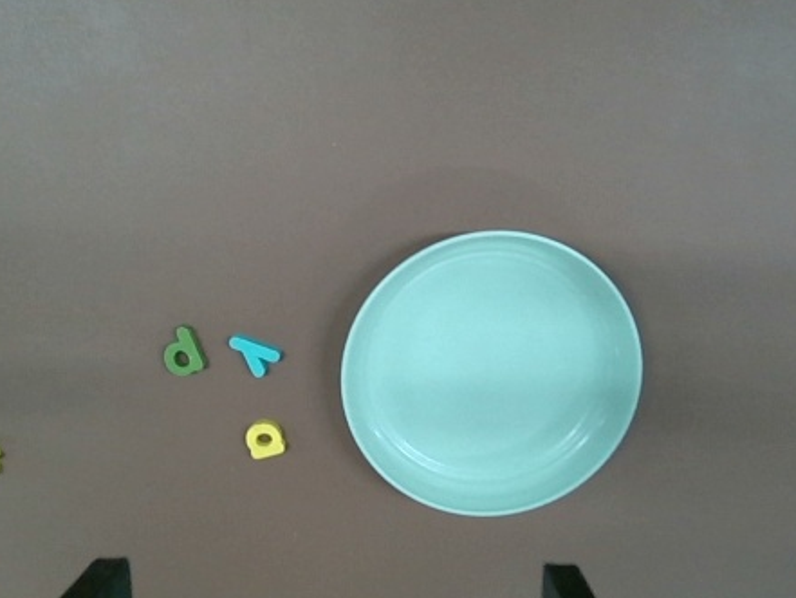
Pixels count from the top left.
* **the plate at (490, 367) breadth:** 7.8 inches
